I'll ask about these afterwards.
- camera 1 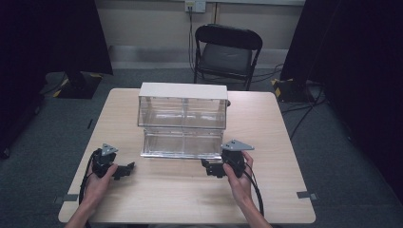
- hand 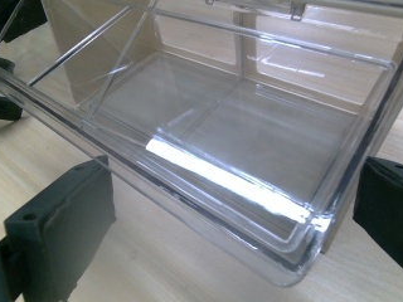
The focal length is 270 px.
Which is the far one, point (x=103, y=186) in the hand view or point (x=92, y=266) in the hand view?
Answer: Point (x=92, y=266) in the hand view.
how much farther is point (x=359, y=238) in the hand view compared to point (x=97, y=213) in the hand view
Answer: 0.084 meters.
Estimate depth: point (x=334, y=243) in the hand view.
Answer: 0.166 meters.
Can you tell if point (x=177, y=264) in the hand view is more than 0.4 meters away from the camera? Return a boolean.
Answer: False
